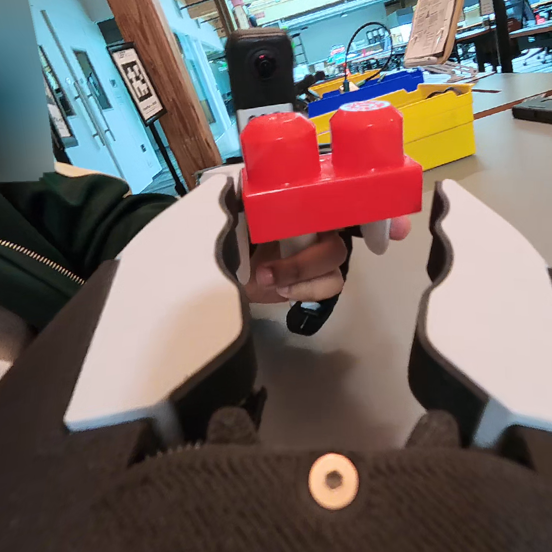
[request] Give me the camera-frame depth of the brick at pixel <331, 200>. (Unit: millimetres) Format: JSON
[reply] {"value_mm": 138}
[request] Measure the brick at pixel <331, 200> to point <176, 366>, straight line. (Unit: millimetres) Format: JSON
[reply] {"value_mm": 83}
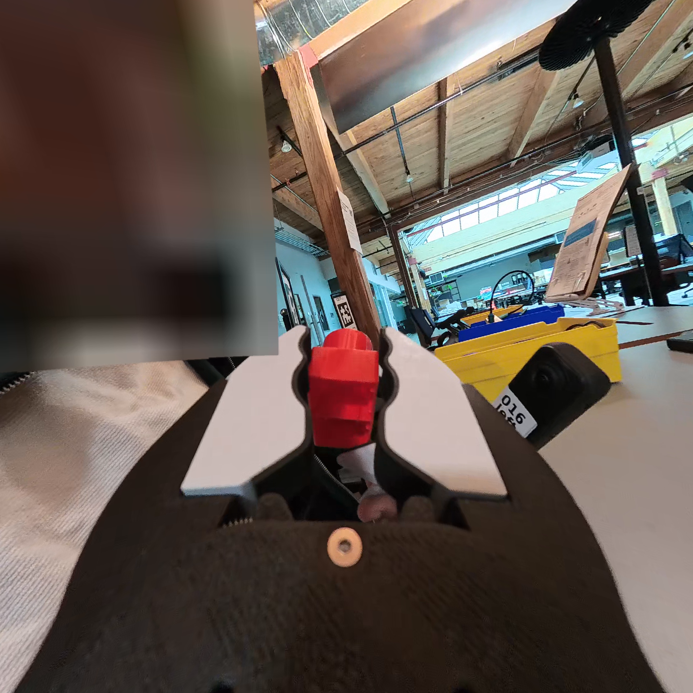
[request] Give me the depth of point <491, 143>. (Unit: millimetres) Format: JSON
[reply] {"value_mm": 4728}
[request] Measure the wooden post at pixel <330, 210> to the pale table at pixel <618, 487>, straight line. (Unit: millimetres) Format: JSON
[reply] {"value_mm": 2056}
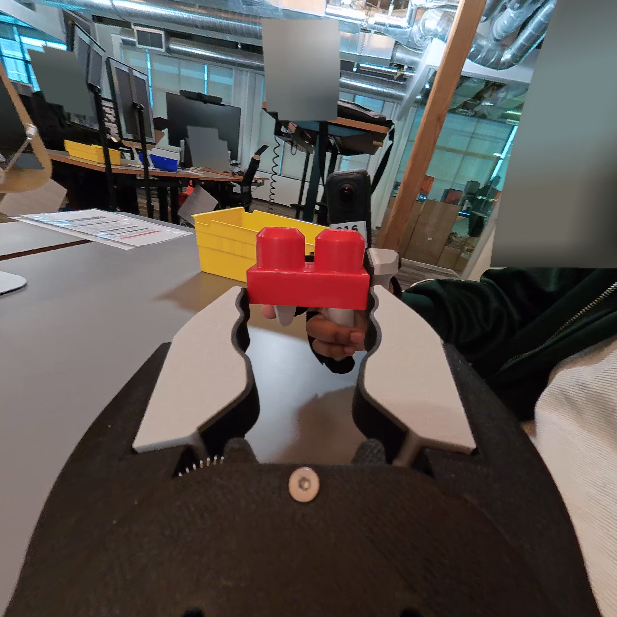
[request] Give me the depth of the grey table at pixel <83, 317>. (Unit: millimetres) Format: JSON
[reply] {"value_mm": 307}
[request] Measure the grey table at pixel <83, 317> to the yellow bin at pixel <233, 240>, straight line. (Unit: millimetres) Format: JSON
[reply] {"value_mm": 233}
